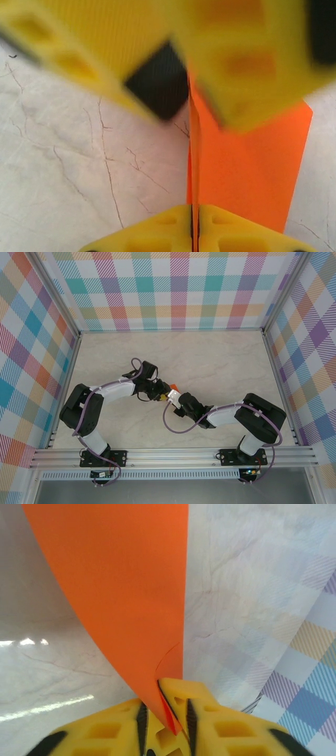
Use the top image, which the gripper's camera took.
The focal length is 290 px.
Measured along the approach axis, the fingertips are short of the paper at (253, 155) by 5.1 cm.
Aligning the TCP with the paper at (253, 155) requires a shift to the right.
